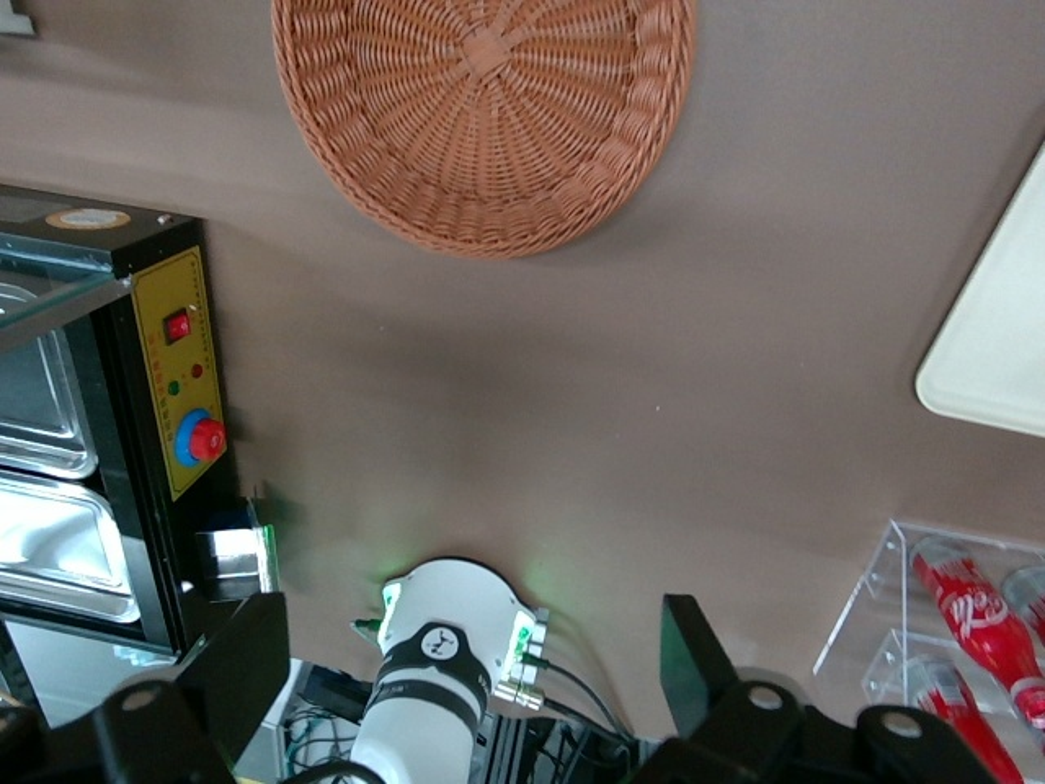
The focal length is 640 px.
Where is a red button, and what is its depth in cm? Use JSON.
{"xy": [208, 440], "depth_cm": 62.2}
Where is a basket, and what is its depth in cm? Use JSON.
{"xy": [484, 115], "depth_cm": 49.1}
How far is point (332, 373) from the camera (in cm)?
64.2
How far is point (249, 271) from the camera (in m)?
0.601
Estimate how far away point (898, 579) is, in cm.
65.4
